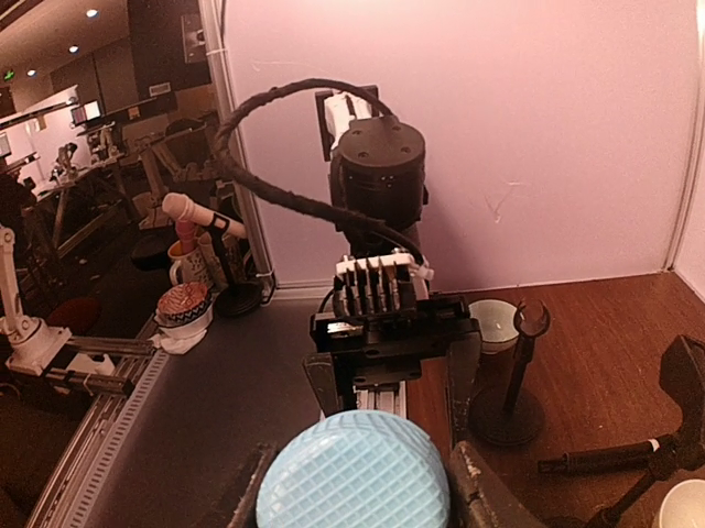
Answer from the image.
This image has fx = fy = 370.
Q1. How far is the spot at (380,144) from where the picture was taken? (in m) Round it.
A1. 0.23 metres

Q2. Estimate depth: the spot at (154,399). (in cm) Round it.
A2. 57 centimetres

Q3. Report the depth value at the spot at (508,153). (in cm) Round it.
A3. 67 centimetres

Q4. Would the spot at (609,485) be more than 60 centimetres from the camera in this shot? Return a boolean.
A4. false

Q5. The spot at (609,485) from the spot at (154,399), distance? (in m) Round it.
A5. 0.73 metres

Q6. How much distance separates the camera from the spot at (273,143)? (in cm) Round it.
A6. 68 centimetres

